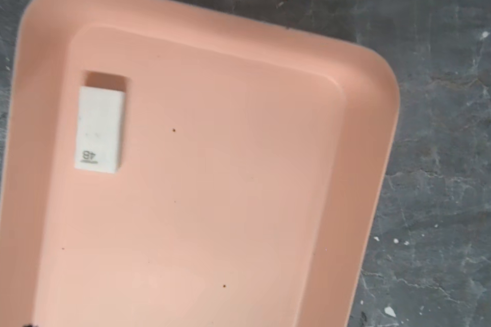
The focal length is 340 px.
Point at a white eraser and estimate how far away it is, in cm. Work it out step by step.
Position in the image: (102, 103)
Edge pixels: (95, 170), (102, 89)
Span in the image = sqrt((102 - 95)**2 + (170 - 89)**2) = 81 px
Real span ~ 4.4 cm
Depth = focal length * real span / span in the image = 340 * 4.4 / 81 = 18.5 cm
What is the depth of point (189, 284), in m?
0.219
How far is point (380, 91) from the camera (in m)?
0.190
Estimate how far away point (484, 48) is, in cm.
22.5
